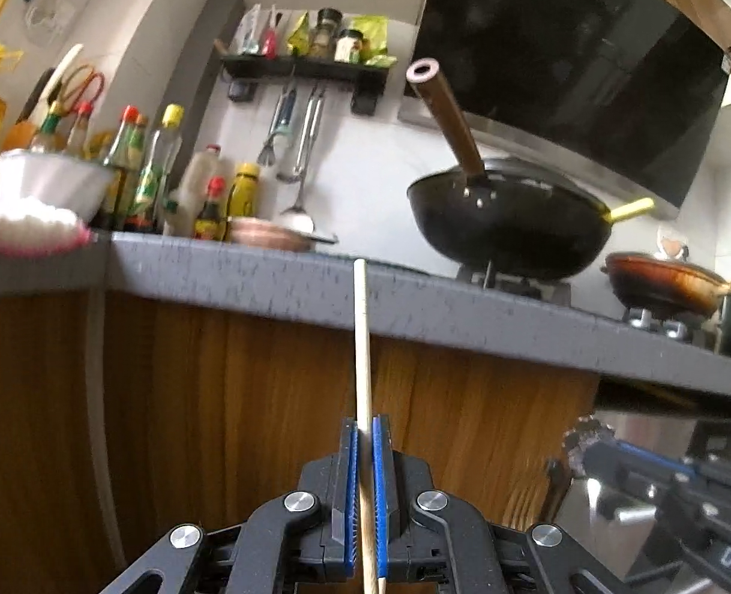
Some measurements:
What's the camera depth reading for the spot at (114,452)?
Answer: around 27 cm
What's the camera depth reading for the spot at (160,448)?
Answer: around 28 cm
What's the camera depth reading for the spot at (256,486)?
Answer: around 28 cm
